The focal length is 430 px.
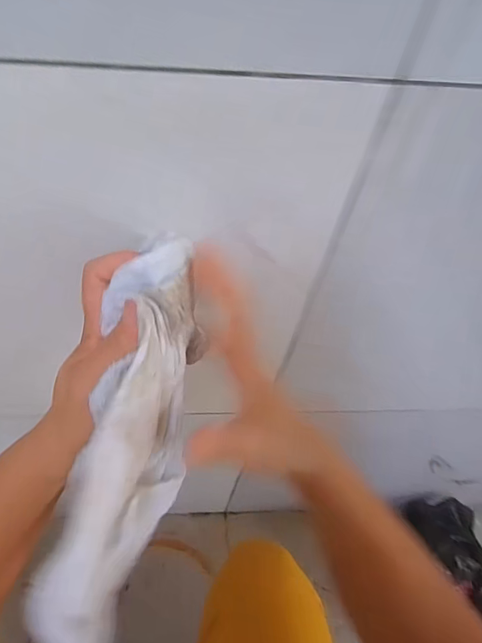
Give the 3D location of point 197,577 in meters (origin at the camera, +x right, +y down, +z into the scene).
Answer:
(-0.085, 0.468, 0.782)

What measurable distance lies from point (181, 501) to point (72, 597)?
2.295 feet

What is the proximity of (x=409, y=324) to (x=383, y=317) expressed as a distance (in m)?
0.147

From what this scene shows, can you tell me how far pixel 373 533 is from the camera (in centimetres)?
30.8

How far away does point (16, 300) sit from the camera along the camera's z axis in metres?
0.538

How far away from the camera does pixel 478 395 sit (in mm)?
1579

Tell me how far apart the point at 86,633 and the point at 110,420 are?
10.1cm

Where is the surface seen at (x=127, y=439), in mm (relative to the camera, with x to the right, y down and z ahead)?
(-57, 58, 204)

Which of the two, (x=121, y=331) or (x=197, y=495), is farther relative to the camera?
(x=197, y=495)

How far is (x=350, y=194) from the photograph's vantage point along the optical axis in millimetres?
328

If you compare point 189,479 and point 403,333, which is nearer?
point 189,479

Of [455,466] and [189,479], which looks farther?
[455,466]

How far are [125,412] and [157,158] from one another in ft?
1.430

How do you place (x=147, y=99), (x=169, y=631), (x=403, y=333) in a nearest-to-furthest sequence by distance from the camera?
(x=147, y=99), (x=169, y=631), (x=403, y=333)

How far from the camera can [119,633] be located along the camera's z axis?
0.701 meters

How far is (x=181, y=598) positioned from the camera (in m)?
0.760

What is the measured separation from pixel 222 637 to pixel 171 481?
0.362 m

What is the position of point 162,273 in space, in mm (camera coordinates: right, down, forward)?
(-44, -26, 228)

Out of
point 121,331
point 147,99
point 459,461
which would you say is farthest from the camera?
point 459,461

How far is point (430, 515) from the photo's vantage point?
847 mm

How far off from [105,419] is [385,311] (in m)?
2.031

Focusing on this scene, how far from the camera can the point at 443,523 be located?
0.837m

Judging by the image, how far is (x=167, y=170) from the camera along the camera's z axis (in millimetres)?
556
